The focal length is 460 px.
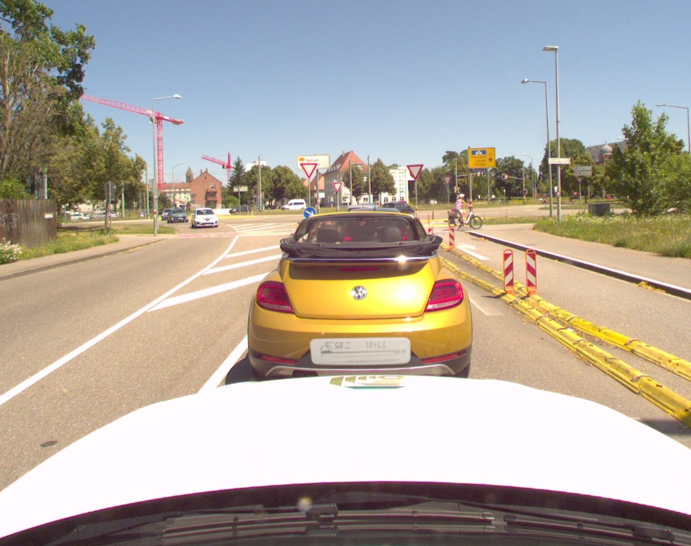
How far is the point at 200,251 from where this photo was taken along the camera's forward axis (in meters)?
16.8

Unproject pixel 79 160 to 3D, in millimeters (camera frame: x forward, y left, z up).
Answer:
(36492, 21023, 8857)

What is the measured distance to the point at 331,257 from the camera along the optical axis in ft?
12.4

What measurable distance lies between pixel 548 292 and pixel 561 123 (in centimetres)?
1547

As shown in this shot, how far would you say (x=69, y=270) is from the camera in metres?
13.3

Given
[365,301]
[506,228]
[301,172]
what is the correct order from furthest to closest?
[506,228]
[301,172]
[365,301]

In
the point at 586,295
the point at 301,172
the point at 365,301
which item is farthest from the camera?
the point at 301,172

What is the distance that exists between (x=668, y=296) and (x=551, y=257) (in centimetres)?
520

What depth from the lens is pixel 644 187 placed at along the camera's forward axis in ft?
75.9

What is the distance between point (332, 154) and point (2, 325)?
19.9m

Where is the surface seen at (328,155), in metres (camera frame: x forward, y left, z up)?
(25.06, 0.91, 6.49)

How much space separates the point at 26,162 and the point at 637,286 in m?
18.6

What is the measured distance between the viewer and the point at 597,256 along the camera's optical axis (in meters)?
11.1

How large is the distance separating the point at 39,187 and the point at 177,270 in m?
11.6

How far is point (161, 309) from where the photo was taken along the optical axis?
7.25m

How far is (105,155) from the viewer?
36015 mm

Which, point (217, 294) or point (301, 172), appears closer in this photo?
point (217, 294)

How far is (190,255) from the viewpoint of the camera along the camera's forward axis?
1576cm

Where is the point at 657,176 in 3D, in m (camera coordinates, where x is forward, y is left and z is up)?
(21.71, -15.32, 4.66)

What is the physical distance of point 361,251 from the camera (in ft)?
13.0

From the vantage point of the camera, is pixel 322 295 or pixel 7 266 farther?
pixel 7 266

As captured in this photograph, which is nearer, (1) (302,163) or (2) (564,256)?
(2) (564,256)

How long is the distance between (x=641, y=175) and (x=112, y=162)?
36.6m
